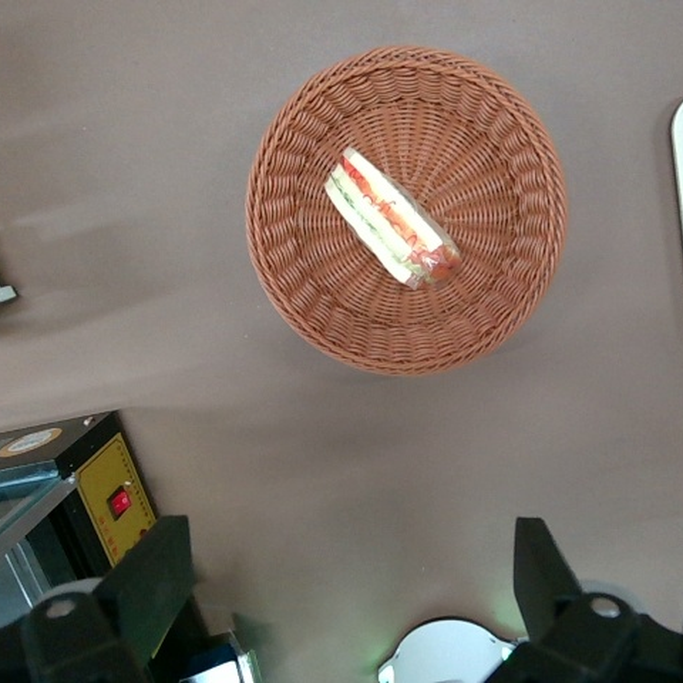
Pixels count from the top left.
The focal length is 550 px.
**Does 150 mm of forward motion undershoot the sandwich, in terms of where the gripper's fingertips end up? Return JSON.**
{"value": true}

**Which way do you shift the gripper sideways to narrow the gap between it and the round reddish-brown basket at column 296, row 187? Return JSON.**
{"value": "left"}

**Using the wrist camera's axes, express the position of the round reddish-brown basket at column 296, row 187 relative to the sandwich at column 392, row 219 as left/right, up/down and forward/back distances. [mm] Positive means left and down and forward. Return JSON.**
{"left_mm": 93, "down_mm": -50, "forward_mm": 76}

